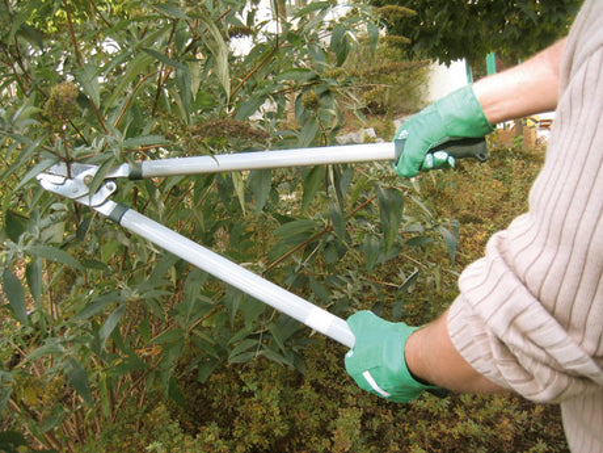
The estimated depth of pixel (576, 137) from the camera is 75.3 centimetres.
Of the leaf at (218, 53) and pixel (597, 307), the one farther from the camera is the leaf at (218, 53).
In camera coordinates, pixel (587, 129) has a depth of 74.4 centimetres.
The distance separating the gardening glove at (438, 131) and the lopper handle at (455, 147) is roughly 4.2 centimetres.
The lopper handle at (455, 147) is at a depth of 109.9 centimetres.
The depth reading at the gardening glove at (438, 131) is 107.8 centimetres.
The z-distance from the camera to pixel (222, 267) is 107.6 centimetres.
